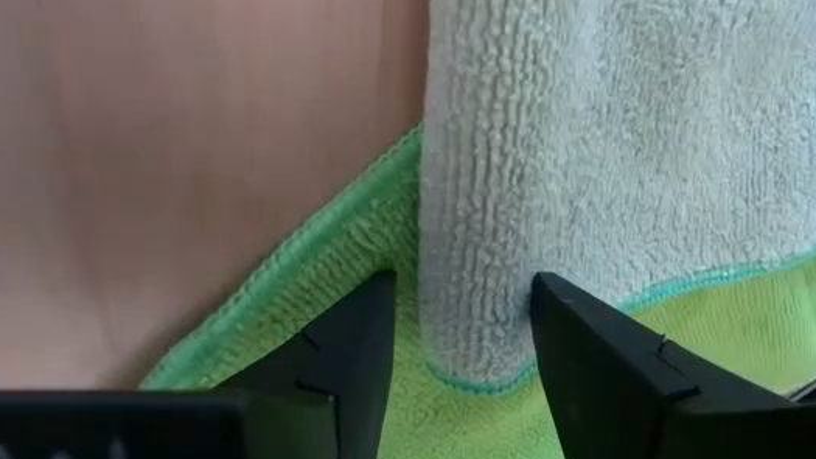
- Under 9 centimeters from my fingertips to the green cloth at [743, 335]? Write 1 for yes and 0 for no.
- 0
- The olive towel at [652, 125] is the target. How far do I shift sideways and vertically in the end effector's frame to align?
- right by 4.6 centimeters, up by 3.2 centimeters
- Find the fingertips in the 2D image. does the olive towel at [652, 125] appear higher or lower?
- higher
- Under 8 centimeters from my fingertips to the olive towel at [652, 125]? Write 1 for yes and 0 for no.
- 1
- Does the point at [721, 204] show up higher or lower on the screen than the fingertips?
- higher
